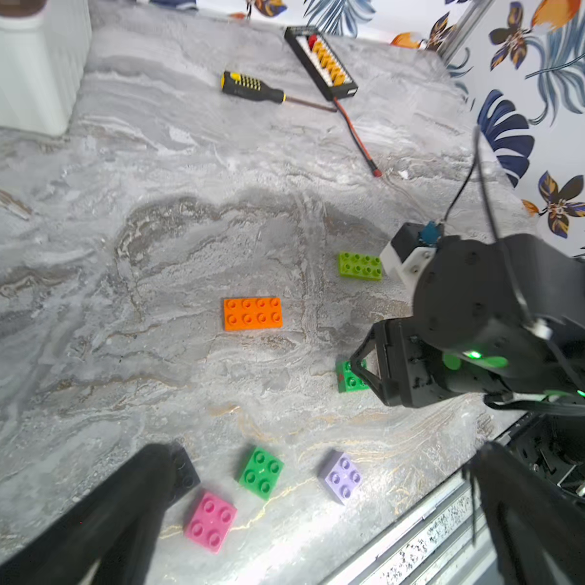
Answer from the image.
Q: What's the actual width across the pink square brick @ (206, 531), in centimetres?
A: It's about 3.2 centimetres across.
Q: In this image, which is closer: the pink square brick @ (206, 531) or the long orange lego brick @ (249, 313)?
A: That would be the pink square brick.
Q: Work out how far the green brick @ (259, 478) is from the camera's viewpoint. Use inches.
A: It's 11.8 inches away.
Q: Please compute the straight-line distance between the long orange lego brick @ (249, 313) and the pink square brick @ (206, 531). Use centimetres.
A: ~18.4 centimetres
